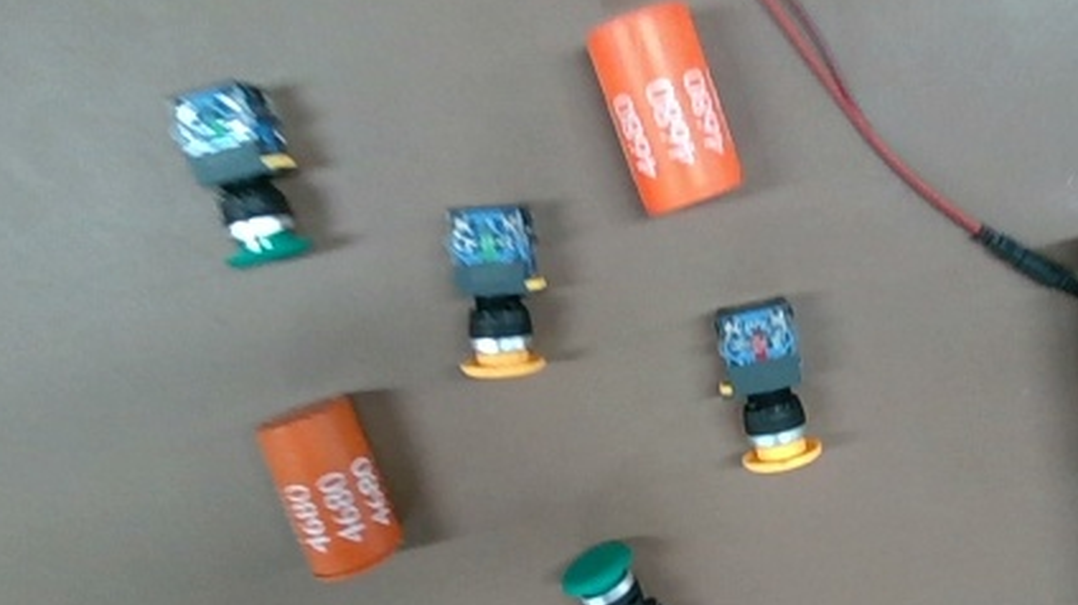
Prompt: Compute the real length of the orange cylinder seen at (647, 54).
A: 10.3 inches
B: 3.2 inches
C: 5.7 inches
Response: B

Prompt: Compute the depth of the orange cylinder seen at (647, 54) in camera coordinates.
A: 7.5 inches
B: 15.9 inches
Response: B

Prompt: is the orange cylinder seen at (647, 54) over 3 inches wide
A: No
B: Yes
Response: A

